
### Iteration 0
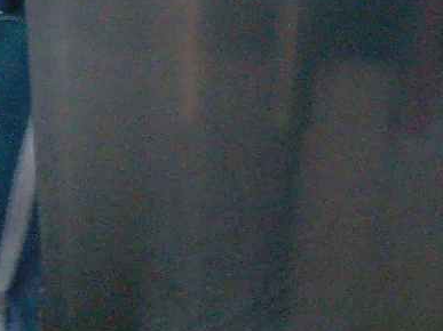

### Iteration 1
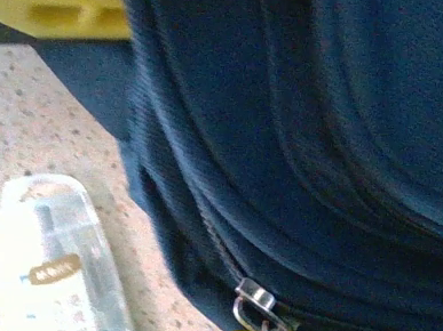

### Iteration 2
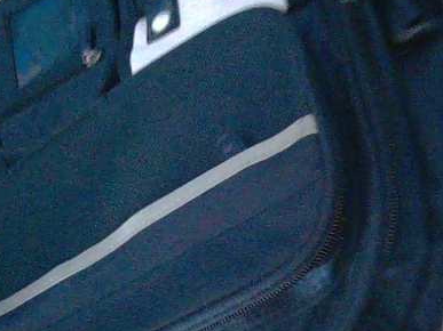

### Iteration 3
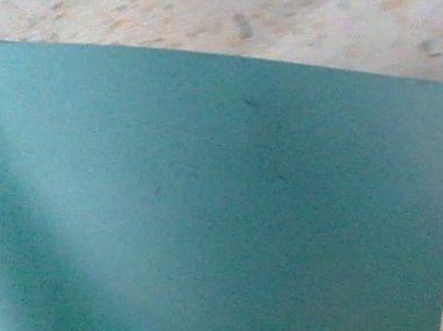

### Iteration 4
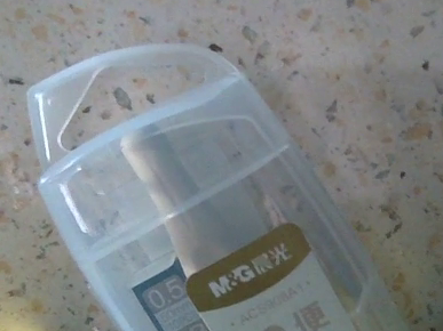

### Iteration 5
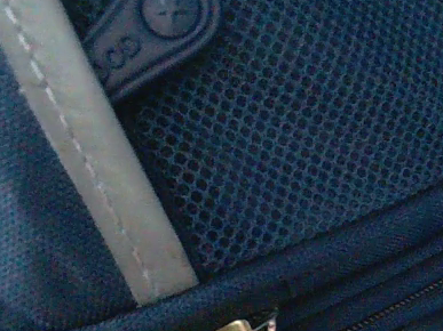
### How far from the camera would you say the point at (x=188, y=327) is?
Approximately 8.4 cm.

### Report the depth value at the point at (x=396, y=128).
Approximately 9.6 cm.

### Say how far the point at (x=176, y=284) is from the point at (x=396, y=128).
Approximately 5.8 cm.

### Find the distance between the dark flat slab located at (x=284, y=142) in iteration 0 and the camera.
Approximately 5.4 cm.

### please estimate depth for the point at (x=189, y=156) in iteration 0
Approximately 5.6 cm.

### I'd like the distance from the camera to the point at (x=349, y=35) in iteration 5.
Approximately 9.4 cm.

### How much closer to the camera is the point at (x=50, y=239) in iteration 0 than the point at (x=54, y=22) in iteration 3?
10.7 cm.

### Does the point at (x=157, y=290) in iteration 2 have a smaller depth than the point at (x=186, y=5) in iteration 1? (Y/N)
N.

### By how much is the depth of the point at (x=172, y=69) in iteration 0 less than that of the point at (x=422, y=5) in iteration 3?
6.6 cm.

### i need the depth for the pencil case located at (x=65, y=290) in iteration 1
Approximately 17.4 cm.

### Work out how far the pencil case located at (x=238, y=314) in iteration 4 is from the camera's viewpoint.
Approximately 7.3 cm.

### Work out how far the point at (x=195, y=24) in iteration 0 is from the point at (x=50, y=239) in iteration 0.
Approximately 3.4 cm.

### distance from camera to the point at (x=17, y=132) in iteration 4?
Approximately 8.6 cm.

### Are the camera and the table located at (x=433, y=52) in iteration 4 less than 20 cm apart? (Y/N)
Y.

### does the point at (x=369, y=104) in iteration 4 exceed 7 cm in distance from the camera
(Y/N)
Y.

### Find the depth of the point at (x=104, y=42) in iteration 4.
Approximately 8.4 cm.

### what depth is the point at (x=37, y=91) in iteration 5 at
Approximately 8.3 cm.

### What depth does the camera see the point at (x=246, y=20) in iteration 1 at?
Approximately 9.1 cm.

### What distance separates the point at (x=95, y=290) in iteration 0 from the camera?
Approximately 6.1 cm.

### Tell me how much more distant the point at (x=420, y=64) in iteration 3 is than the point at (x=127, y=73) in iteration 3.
Approximately 6.7 cm.

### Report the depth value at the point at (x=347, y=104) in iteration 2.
Approximately 20.6 cm.

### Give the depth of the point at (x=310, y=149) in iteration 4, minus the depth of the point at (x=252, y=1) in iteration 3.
-5.1 cm.

